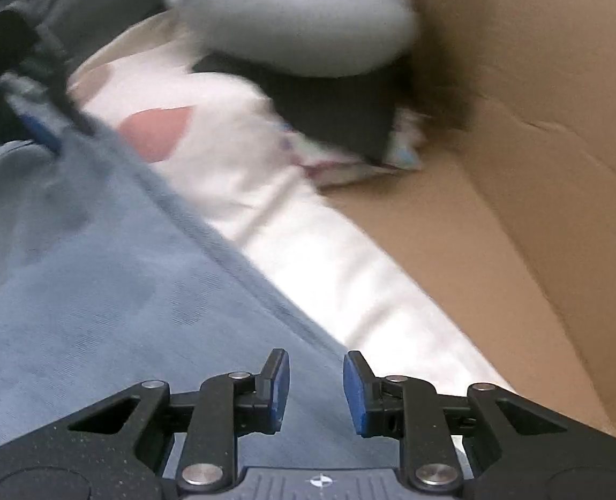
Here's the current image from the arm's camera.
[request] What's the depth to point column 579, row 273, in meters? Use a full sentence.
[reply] The distance from the camera to point column 579, row 273 is 0.232 meters.
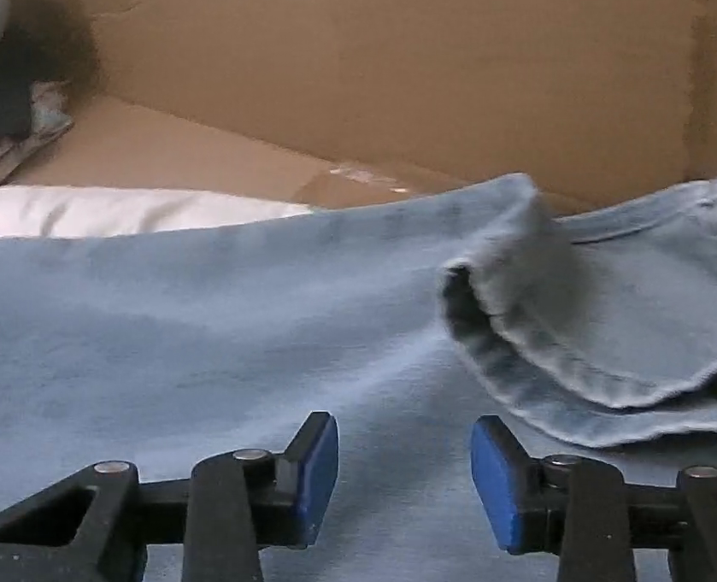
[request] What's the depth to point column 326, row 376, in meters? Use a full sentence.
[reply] The distance from the camera to point column 326, row 376 is 0.259 meters.
